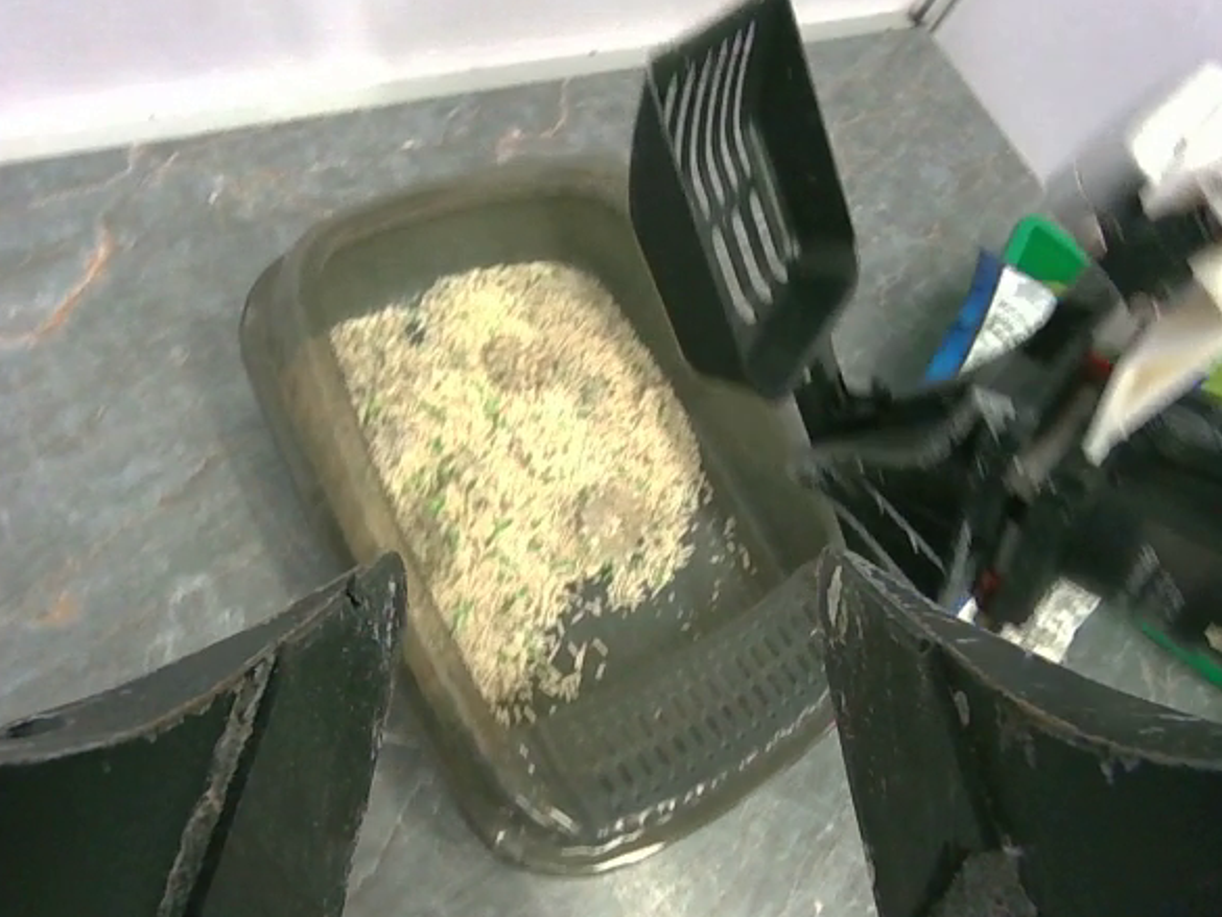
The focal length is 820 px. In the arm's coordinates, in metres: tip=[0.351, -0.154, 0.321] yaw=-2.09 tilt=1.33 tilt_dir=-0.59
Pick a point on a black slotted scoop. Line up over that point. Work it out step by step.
Black slotted scoop: at (740, 212)
Spot straight below the gripper: (467, 739)
Gap right in the picture ≈ 0.068 m
Gap up in the picture ≈ 0.163 m
Picture right, in the arm's axes = (cos(yaw), sin(yaw)) = (cos(-2.09), sin(-2.09)) = (-0.496, -0.868)
Picture up, in the arm's axes = (-sin(yaw), cos(yaw)) = (0.868, -0.496)
Move = gap right × picture right + gap up × picture up = 0.068 × (-0.496, -0.868) + 0.163 × (0.868, -0.496) = (0.108, -0.140) m
Target = tip + move = (0.351, -0.154) + (0.108, -0.140) = (0.459, -0.294) m
Distance to move = √(0.108² + (-0.140)²) = 0.177 m
Lined up before moving (within 0.02 m)? 0.177 ≥ 0.02, so no
